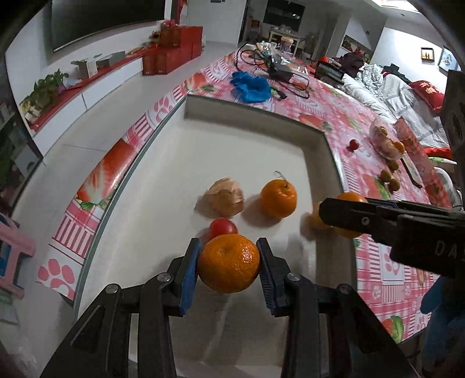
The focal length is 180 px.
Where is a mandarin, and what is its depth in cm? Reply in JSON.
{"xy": [229, 267], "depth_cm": 8.9}
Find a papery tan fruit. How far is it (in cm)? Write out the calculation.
Pixel: (225, 198)
Edges: (214, 183), (237, 213)
Apparent span = sqrt((237 - 214)^2 + (213 - 183)^2) = 38 px
Real span: about 3.3 cm
Depth = focal length * real span / apparent span = 180 * 3.3 / 38 = 15.6 cm
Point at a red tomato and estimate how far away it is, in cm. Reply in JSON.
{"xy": [222, 228], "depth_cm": 13.2}
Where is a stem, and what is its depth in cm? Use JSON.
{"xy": [286, 184], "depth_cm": 15.0}
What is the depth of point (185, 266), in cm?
8.6
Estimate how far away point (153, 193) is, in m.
0.163
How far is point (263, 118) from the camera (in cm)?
22.7
